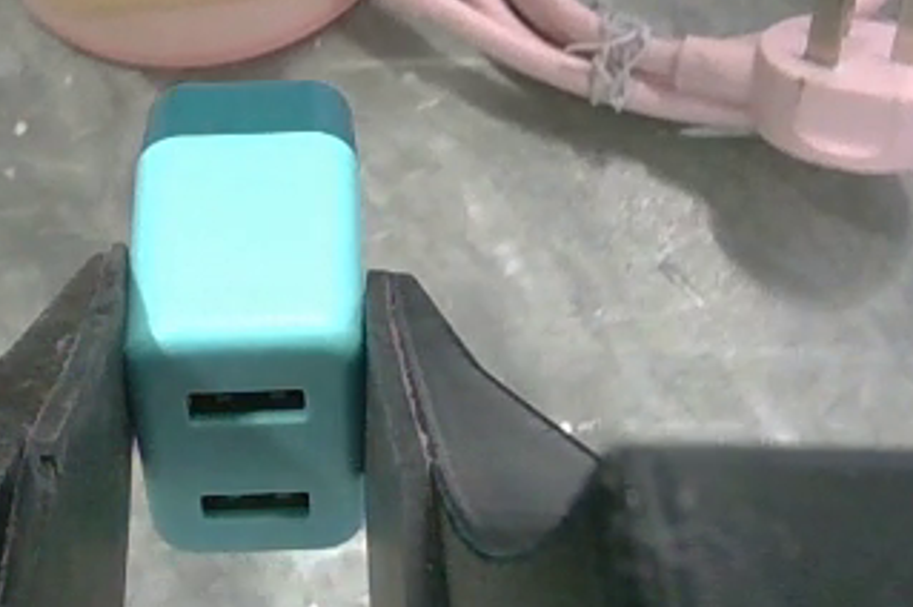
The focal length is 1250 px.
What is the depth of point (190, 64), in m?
0.275
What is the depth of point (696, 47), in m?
0.240
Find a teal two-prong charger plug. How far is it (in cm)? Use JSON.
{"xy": [244, 304], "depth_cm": 12.9}
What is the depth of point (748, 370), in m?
0.231
